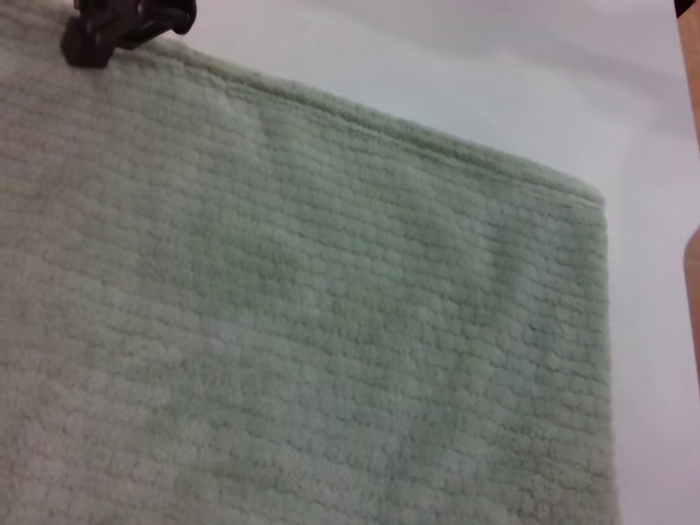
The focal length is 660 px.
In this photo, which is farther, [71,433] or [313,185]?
[313,185]

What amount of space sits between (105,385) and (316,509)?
9.3 centimetres

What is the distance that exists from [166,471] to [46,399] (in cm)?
5.1

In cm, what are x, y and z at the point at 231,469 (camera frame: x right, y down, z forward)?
(-4.2, 7.7, 25.1)

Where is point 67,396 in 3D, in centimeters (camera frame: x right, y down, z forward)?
(-10.2, 4.9, 24.9)

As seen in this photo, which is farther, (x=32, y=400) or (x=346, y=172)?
(x=346, y=172)

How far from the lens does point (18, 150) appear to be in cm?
29.8

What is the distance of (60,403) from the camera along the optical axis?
24.7 centimetres

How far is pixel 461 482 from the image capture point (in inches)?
10.74

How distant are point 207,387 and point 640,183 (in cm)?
29.0

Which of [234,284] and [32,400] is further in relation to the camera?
[234,284]

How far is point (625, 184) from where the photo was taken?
402mm

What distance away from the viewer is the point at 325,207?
32.5 cm

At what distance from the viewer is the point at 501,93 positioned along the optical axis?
16.41 inches

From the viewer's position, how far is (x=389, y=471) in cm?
26.6

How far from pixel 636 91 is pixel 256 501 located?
0.371 metres

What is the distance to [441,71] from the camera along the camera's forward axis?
41.3 cm
